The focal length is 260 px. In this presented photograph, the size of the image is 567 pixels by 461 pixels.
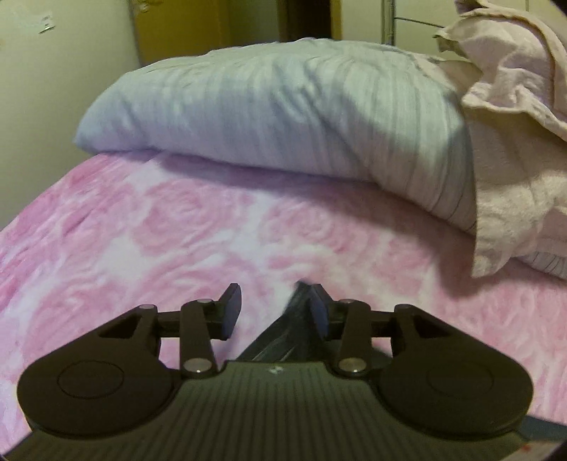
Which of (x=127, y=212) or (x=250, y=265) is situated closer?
(x=250, y=265)

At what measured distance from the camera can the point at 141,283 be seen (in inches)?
7.84

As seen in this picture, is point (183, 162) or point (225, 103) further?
point (183, 162)

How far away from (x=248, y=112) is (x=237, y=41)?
5.360 ft

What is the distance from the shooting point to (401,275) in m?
0.188

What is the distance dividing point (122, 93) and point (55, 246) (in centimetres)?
22.9

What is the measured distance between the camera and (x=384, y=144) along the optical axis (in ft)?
0.650

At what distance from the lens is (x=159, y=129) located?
11.81 inches

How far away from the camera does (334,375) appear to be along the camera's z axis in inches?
2.38

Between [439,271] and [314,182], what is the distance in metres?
0.152

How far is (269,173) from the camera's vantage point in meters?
0.287

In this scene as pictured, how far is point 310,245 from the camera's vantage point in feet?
0.706

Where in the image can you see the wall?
(46, 25)

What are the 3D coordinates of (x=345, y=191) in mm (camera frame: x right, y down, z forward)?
(69, -43, 259)

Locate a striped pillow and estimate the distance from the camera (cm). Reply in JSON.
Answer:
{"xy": [283, 117], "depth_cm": 22.2}

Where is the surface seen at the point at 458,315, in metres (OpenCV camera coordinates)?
(0.136, 0.060, 0.158)

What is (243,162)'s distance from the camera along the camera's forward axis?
0.280m

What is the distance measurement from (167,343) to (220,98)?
22.5 centimetres

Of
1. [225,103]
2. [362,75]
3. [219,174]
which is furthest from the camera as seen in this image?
[219,174]
